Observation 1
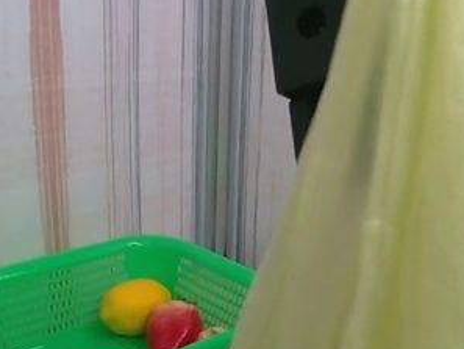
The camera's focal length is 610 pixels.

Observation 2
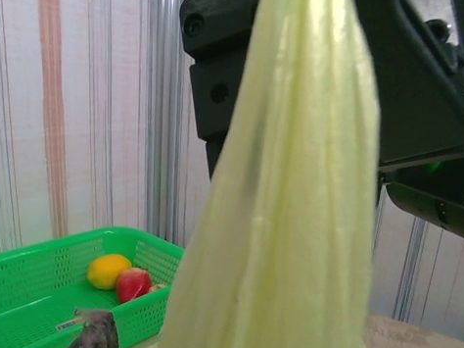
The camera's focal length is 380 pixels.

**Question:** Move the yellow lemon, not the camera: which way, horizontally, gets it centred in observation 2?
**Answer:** Right.

